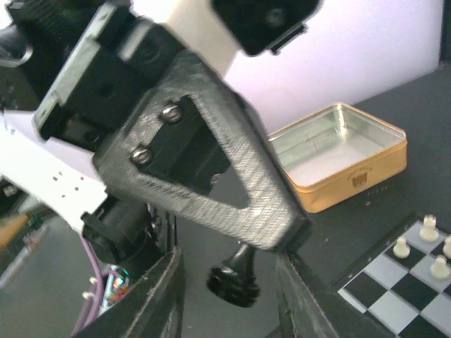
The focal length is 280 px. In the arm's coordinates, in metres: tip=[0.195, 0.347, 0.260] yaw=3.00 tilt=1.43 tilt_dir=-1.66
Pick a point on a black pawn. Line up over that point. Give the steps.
Black pawn: pixel (230, 281)
Where the gripper would land: (230, 265)
Error right in the image ≈ 0.000 m
Error up in the image ≈ -0.006 m
Image right, in the arm's axes = (cos(yaw), sin(yaw)) = (cos(3.00), sin(3.00)) = (-0.990, 0.141)
Image up, in the arm's axes = (-sin(yaw), cos(yaw)) = (-0.141, -0.990)
Move = error right × image right + error up × image up = 0.000 × (-0.990, 0.141) + (-0.006) × (-0.141, -0.990) = (0.001, 0.006) m
New position = tip + move = (0.195, 0.347) + (0.001, 0.006) = (0.196, 0.353) m
Length of the move = √(0.001² + 0.006²) = 0.006 m
Lined up already (within 0.02 m)? 0.006 < 0.02, so yes
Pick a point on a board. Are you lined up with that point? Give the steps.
Board: pixel (395, 291)
Where the gripper would land: (230, 265)
Error right in the image ≈ 0.099 m
Error up in the image ≈ 0.105 m (measured in the arm's xy plane; from this camera angle, the point appears below the landing spot)
Image right, in the arm's axes = (cos(yaw), sin(yaw)) = (cos(3.00), sin(3.00)) = (-0.990, 0.141)
Image up, in the arm's axes = (-sin(yaw), cos(yaw)) = (-0.141, -0.990)
Move = error right × image right + error up × image up = 0.099 × (-0.990, 0.141) + 0.105 × (-0.141, -0.990) = (-0.113, -0.090) m
New position = tip + move = (0.195, 0.347) + (-0.113, -0.090) = (0.082, 0.257) m
Length of the move = √((-0.113)² + (-0.090)²) = 0.144 m
Lined up (within 0.02 m)? 0.144 ≥ 0.02, so no
